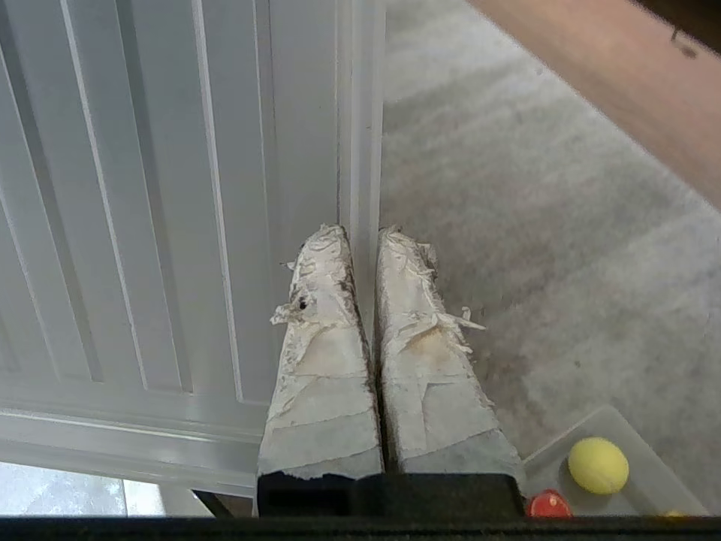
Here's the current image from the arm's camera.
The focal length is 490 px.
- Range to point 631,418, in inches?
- I'd estimate 27.0 inches.
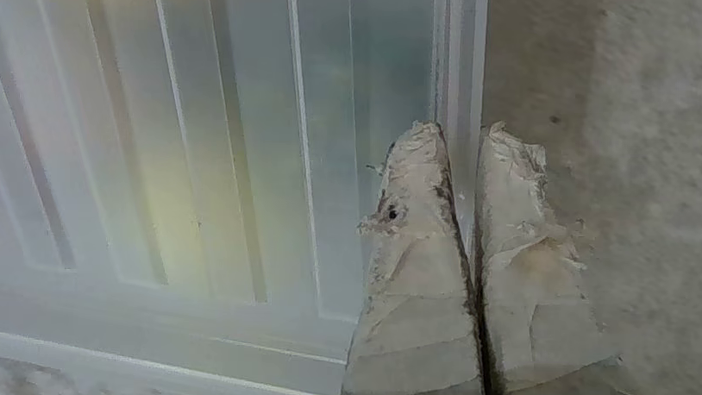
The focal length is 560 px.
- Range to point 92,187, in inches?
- I'd estimate 10.7 inches.
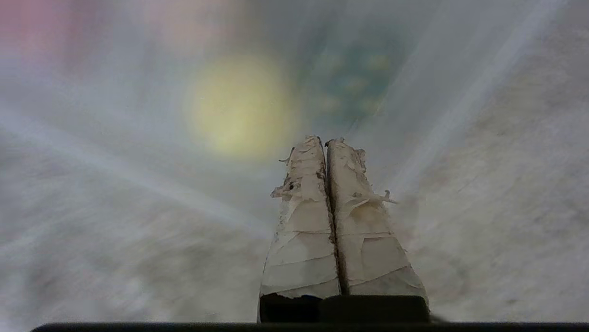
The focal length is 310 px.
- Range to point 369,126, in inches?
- I'd estimate 8.9 inches.
